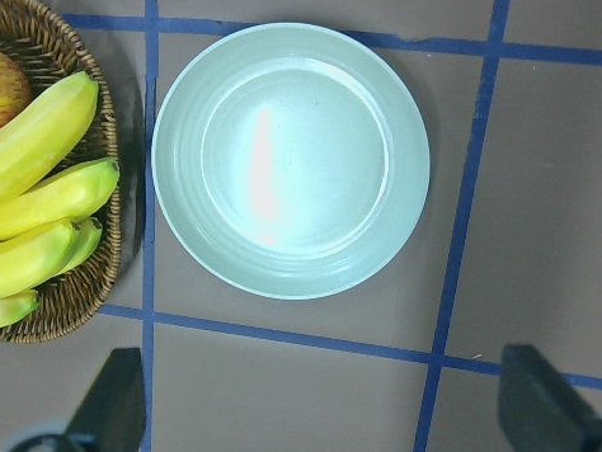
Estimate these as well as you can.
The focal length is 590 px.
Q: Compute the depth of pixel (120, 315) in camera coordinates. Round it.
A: Approx. 50 centimetres
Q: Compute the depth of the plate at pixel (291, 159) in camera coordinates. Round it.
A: Approx. 43 centimetres
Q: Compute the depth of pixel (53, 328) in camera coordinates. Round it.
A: Approx. 47 centimetres
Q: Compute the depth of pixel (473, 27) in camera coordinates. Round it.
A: Approx. 39 centimetres
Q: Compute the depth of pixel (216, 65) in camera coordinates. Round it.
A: Approx. 40 centimetres
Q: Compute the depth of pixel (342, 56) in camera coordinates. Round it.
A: Approx. 39 centimetres
